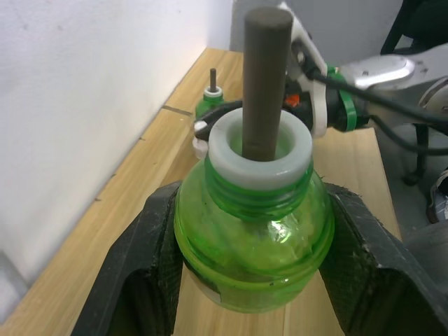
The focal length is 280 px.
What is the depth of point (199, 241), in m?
0.066
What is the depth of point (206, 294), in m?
0.077
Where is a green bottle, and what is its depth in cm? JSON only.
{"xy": [254, 222], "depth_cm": 6.2}
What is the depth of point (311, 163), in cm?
6.3
